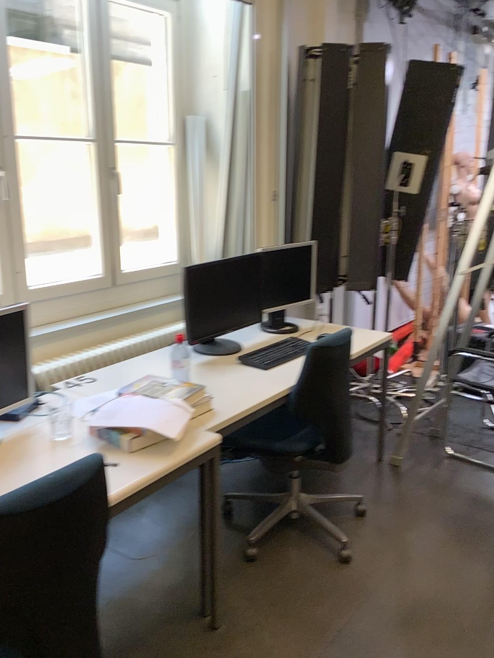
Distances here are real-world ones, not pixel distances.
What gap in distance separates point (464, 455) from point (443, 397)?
34cm

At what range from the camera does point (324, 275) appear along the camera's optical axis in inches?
146

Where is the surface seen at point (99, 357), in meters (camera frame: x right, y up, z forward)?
(-0.74, -0.15, 3.26)

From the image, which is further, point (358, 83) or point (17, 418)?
point (358, 83)

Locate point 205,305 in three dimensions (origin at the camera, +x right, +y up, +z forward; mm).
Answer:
(-190, 106, 2995)

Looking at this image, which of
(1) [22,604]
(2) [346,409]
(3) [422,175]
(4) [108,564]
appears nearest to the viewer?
(1) [22,604]

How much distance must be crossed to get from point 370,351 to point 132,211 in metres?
1.65

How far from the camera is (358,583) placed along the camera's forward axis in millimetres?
2551

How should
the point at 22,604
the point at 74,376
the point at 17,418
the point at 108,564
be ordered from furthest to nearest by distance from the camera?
the point at 74,376 > the point at 108,564 > the point at 17,418 > the point at 22,604

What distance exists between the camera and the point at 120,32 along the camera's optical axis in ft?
12.6

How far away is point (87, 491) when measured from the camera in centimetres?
149

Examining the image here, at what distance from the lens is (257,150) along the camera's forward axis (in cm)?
366

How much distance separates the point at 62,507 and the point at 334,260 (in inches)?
102

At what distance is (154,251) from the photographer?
13.2 ft

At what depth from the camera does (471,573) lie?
2.61m

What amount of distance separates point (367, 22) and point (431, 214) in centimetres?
139

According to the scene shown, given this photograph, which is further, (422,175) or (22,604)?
(422,175)

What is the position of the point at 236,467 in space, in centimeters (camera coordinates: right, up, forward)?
(-6, -74, 345)

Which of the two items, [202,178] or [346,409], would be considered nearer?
[346,409]

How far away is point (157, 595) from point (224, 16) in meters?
3.00

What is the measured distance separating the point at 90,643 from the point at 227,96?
9.73 feet

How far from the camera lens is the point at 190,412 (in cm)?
228

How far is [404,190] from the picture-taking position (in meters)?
4.01
